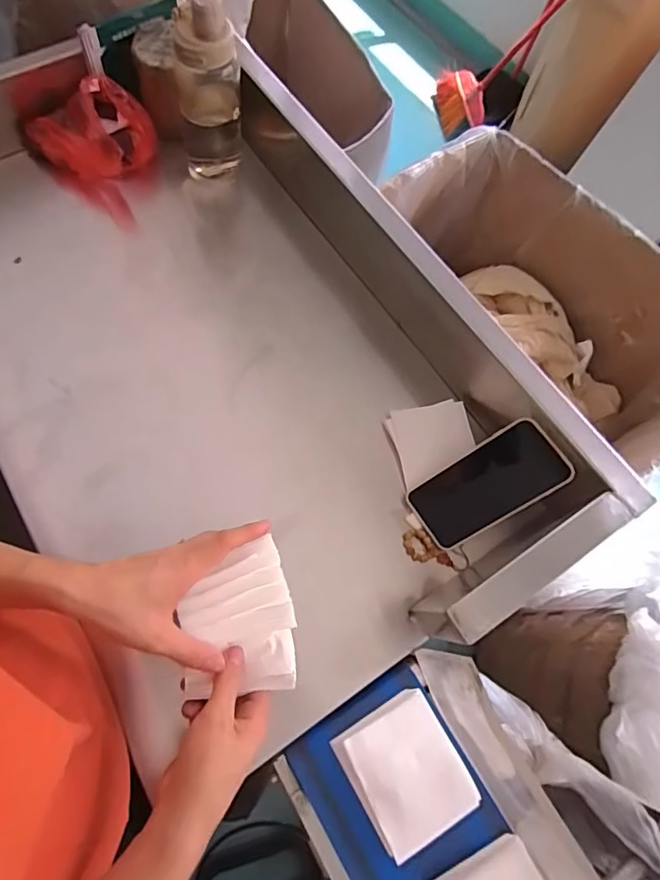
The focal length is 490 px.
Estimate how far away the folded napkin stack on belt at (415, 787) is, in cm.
43.8
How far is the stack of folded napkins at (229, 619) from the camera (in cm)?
43.3
